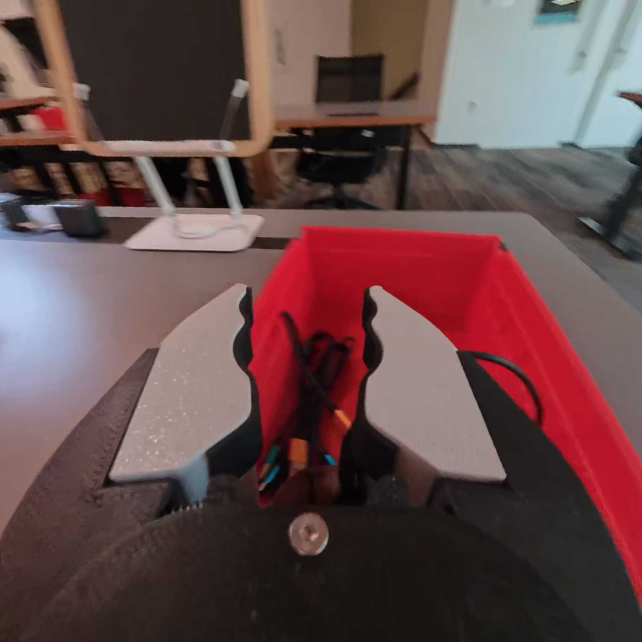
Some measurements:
Q1. what depth is pixel [102, 456] at
[metres] Tell me briefly.
A1. Measured from the camera, pixel [102, 456] is 0.06 m away.

Q2. Pick the farther one: the red bin at [530, 324] or pixel [192, 183]. Use a full sentence.
A2. Of the red bin at [530, 324] and pixel [192, 183], the more distant from the viewpoint is pixel [192, 183].

Q3. Give an estimate of the distance between the red bin at [530, 324] and pixel [616, 37]. [metres] Use a full sentence.
A3. The Euclidean distance from the red bin at [530, 324] to pixel [616, 37] measures 5.22 m.

Q4. Is pixel [181, 128] or pixel [616, 37] the nearer one? Use a full sentence.
A4. Of pixel [181, 128] and pixel [616, 37], the one in front from the camera's view is pixel [181, 128].

Q5. In terms of distance to the camera, which is greater: pixel [520, 325] or pixel [539, 90]? Use a full sentence.
A5. When pixel [520, 325] and pixel [539, 90] are compared by camera distance, the farther is pixel [539, 90].

